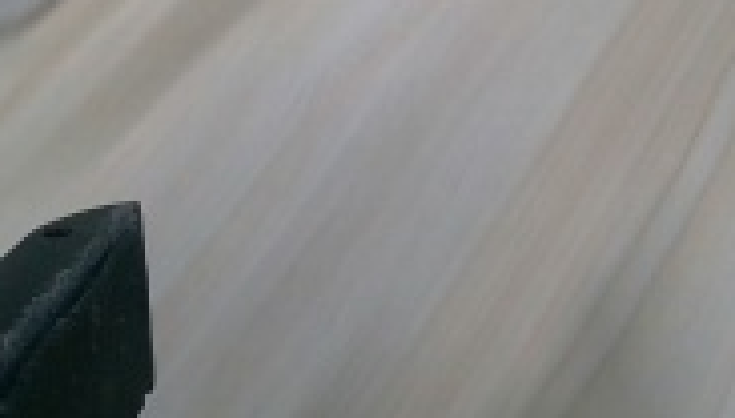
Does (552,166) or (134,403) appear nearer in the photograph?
(134,403)

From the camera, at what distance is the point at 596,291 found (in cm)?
14.6

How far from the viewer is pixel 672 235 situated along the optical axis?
0.15 metres

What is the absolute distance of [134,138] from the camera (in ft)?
0.52

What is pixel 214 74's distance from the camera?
0.539ft

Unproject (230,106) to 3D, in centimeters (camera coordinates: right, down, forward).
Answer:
(-2.5, -1.9, 16.2)

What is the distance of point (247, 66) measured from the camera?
165 millimetres

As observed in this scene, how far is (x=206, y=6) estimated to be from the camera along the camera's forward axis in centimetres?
17.1

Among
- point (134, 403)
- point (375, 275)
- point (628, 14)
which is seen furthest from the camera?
point (628, 14)

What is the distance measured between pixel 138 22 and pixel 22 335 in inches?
4.35

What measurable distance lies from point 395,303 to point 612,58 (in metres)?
0.07

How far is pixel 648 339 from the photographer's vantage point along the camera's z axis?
142mm

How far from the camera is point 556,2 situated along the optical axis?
0.17 metres

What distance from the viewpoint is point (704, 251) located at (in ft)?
0.49

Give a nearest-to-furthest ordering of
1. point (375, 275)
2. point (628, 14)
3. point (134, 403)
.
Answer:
point (134, 403) → point (375, 275) → point (628, 14)

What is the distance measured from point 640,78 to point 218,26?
8.1 cm

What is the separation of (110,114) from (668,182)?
10.2 cm

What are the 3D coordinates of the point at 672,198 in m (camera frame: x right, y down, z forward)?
(0.054, -0.002, 0.153)

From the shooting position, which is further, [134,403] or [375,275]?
[375,275]

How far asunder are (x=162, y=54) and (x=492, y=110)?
6.3 cm

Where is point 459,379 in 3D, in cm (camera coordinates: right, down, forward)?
(1.5, 2.7, 14.0)

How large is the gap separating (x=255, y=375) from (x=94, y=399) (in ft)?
0.20
